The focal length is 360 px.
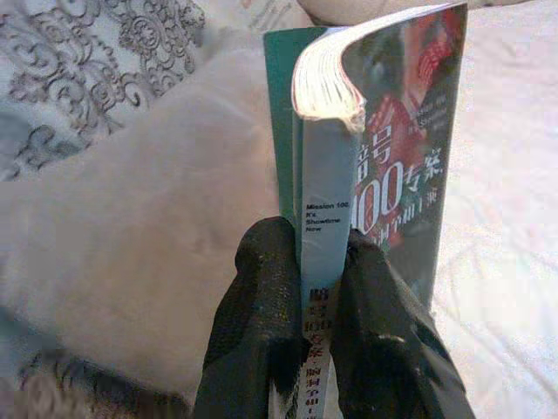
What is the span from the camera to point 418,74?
4.87 inches

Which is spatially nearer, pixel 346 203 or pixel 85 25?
pixel 346 203

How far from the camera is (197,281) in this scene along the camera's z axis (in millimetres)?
191

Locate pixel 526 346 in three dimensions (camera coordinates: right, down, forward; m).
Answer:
(0.200, 0.110, 0.288)

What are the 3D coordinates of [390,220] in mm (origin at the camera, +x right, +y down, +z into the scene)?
(45, 4, 145)

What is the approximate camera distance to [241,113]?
25.2cm

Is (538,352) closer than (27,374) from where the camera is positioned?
No

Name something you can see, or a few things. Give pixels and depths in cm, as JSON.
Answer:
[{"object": "glossy dark-covered paperback book", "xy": [384, 165], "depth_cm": 12.8}]

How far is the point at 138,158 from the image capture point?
20.3cm

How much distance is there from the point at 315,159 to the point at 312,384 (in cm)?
6.1

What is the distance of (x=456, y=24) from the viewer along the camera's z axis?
12.9 cm

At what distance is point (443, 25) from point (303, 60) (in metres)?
0.078

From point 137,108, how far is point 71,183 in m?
0.162

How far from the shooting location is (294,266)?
7.2cm

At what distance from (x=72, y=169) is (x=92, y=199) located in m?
0.029

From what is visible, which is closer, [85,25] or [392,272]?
[392,272]

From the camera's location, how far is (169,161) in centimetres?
20.7

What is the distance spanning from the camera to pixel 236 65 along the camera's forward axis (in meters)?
0.297
